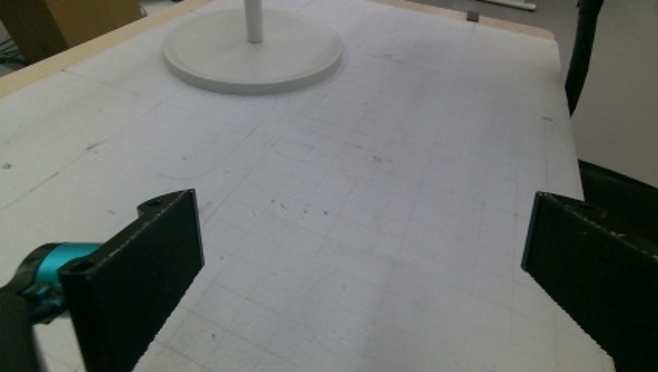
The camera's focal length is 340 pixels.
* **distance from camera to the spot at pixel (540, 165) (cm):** 30.1
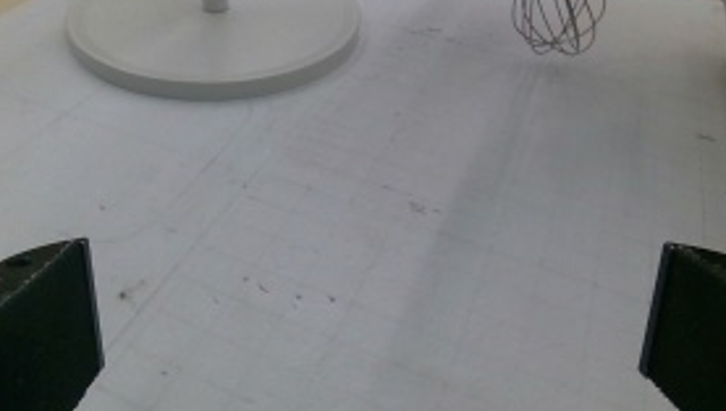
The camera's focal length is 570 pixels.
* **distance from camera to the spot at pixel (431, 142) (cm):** 34.2
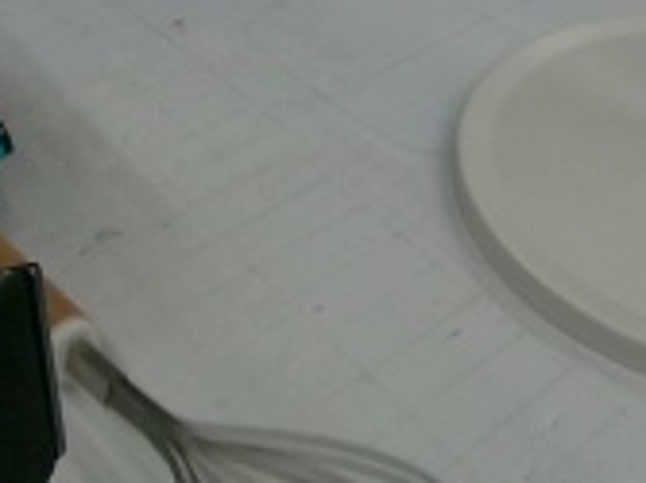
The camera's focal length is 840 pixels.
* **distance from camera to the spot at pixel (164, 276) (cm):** 28.1
